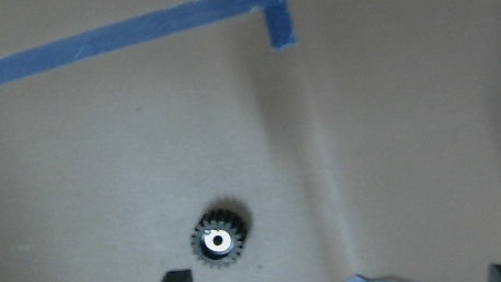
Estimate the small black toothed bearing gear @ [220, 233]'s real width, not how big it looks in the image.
2.2 cm
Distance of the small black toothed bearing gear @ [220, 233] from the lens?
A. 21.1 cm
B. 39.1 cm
A. 21.1 cm
